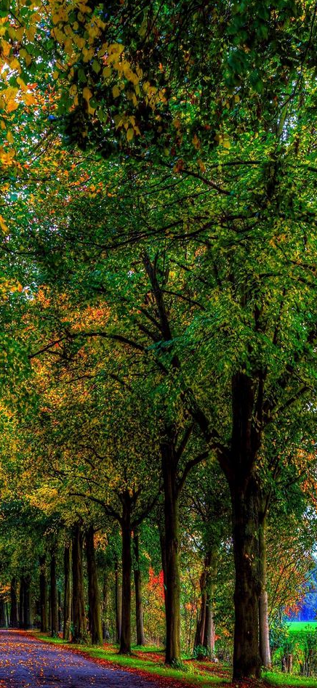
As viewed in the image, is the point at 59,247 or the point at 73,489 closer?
the point at 59,247

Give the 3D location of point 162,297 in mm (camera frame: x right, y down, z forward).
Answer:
(118, -1354, 20873)

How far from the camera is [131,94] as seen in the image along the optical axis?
613cm

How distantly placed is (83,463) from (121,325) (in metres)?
8.81

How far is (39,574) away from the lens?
5634 centimetres

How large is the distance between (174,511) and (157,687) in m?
7.20

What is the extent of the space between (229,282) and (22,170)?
4.81 metres

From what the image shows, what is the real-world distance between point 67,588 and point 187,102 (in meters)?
39.1

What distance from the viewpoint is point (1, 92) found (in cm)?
534

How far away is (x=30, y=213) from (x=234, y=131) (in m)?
8.06

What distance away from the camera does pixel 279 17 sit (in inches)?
284

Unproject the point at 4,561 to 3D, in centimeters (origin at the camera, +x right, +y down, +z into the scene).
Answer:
(-1255, 1780, 5781)

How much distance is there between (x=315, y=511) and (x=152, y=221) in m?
15.8

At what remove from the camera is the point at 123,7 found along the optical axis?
21.8 ft

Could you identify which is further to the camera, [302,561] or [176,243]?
[302,561]

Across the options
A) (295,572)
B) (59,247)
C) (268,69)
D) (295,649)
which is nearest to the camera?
(268,69)

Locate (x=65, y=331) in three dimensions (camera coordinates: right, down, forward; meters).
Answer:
(-2.54, -0.33, 19.48)

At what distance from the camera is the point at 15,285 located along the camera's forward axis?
17.0m

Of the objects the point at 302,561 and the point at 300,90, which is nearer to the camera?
the point at 300,90

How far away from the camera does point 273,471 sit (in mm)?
23225

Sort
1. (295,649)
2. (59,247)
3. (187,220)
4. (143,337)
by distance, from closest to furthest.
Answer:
(187,220), (59,247), (143,337), (295,649)

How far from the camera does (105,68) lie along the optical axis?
219 inches

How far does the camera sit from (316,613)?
1625 inches
